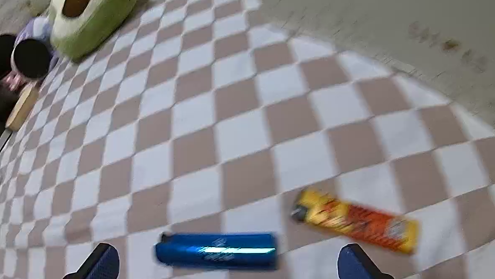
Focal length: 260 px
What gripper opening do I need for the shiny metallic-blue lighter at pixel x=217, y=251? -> around 2.2 cm
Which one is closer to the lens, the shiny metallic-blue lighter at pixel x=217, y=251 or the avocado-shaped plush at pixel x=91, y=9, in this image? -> the shiny metallic-blue lighter
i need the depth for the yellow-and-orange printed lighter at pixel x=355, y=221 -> around 13.4 cm
